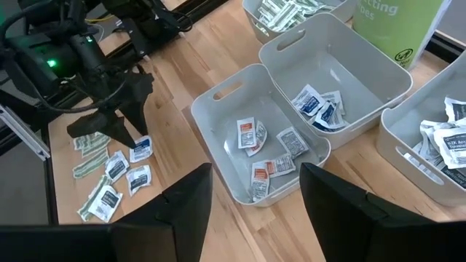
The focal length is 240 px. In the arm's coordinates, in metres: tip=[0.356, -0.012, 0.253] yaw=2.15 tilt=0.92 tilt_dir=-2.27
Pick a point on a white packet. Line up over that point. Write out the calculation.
White packet: pixel (245, 124)
Where the gripper would land: (310, 229)
Gap right in the picture ≈ -0.088 m
Gap up in the picture ≈ 0.177 m
Picture right, in the arm's axes = (cos(yaw), sin(yaw)) = (cos(2.15), sin(2.15)) = (-0.547, 0.837)
Picture up, in the arm's axes = (-sin(yaw), cos(yaw)) = (-0.837, -0.547)
Move = gap right * picture right + gap up * picture up = -0.088 * (-0.547, 0.837) + 0.177 * (-0.837, -0.547) = (-0.100, -0.170) m
Goal = tip + move = (0.356, -0.012) + (-0.100, -0.170) = (0.256, -0.182) m
Length of the move = sqrt((-0.100)^2 + (-0.170)^2) = 0.197 m
Already lined up (within 0.02 m)? 0.197 >= 0.02, so no
